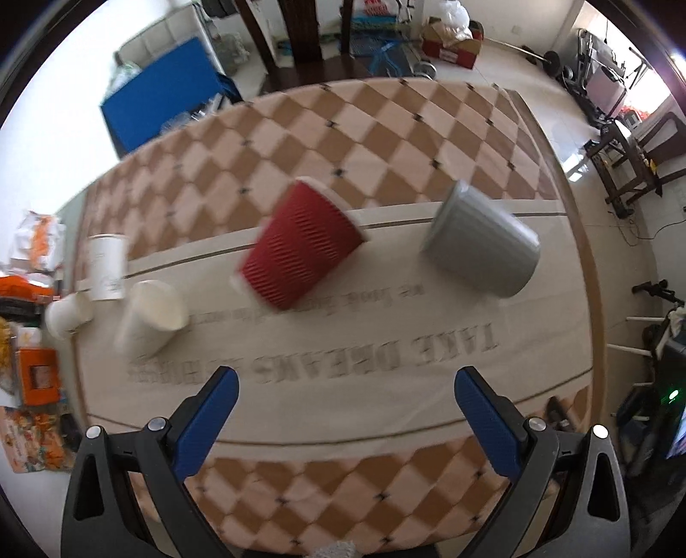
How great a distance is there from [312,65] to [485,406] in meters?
1.19

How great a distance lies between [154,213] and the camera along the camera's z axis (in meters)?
0.31

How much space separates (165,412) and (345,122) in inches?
18.42

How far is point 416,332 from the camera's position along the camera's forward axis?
267mm

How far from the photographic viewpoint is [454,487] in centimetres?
23.6

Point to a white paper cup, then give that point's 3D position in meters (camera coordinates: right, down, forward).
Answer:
[150, 316], at (-0.201, 0.026, 0.221)

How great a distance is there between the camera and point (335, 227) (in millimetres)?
209

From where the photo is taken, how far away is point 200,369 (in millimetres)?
276

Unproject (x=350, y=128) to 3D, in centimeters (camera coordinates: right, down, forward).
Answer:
(0.9, -21.8, 30.9)

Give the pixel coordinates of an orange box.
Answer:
[37, 376]

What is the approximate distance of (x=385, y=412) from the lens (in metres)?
0.26

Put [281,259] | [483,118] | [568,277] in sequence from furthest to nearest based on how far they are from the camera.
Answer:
[483,118] > [568,277] > [281,259]

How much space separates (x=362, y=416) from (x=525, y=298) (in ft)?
0.77

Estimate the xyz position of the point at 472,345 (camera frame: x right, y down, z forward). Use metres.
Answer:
(0.142, 0.060, 0.261)

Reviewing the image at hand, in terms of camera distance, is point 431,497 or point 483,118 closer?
point 431,497

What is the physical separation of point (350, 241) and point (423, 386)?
6.61 inches

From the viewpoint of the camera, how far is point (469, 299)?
26.9 centimetres

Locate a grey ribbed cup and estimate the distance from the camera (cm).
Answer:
(482, 245), 20.1 cm

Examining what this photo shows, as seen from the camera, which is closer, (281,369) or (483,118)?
(281,369)

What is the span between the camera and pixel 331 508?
9.49 inches

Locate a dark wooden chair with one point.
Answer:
(300, 43)

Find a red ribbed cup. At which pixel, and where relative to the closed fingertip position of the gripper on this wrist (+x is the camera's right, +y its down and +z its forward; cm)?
[302,247], offset (-3.3, -7.0, 8.3)

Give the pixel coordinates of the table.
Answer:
(386, 129)
